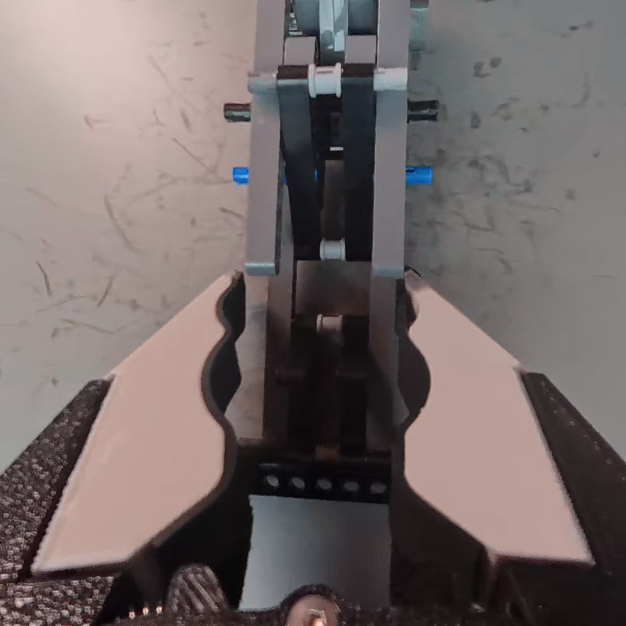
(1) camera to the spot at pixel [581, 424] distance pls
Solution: 8.0 cm
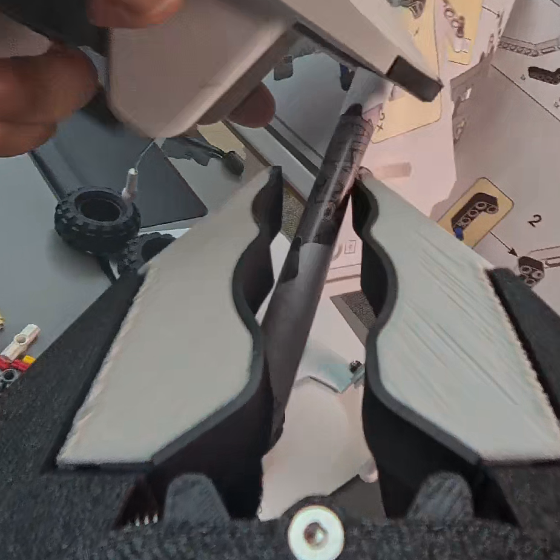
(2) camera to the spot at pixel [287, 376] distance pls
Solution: 11.9 cm
